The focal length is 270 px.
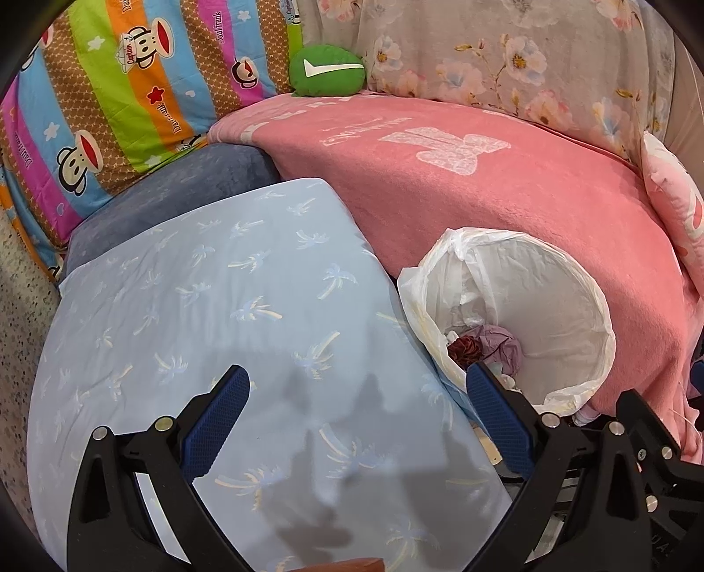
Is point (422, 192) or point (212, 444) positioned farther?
point (422, 192)

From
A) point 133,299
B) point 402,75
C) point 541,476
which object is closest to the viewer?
point 541,476

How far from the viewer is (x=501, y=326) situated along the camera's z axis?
0.413m

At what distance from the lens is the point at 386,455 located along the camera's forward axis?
174 mm

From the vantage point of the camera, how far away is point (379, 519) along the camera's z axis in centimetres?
13.9

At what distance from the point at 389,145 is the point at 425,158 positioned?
8.5 centimetres

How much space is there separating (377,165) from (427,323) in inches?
12.69

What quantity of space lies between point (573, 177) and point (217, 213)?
703mm

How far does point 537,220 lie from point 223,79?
1.138m

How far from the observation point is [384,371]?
22.1 centimetres

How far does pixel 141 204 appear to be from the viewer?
554mm

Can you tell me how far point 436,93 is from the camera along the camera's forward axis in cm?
84.8

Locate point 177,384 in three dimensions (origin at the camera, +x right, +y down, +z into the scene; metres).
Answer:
(-0.182, 0.097, 0.215)

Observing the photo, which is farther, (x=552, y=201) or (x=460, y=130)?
(x=460, y=130)

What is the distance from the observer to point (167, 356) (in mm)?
237

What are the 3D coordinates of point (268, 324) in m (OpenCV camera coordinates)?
(-0.091, 0.037, 0.262)

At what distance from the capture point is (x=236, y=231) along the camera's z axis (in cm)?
38.1
